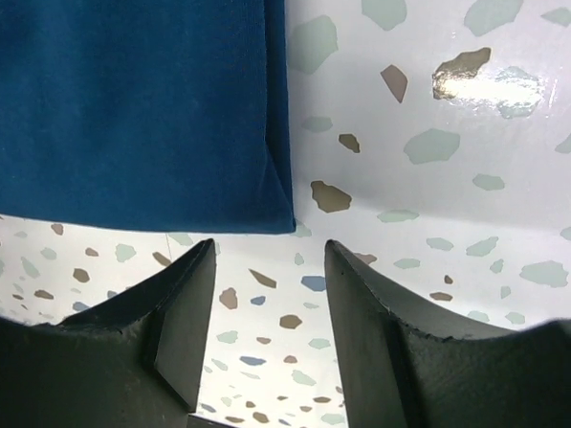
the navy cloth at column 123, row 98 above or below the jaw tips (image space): above
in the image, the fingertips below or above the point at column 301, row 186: below
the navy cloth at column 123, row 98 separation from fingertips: 8.3 cm
